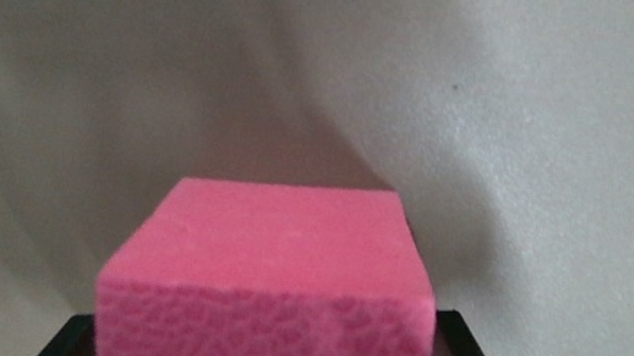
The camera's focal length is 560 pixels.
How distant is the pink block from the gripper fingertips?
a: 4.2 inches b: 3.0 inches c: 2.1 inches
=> b
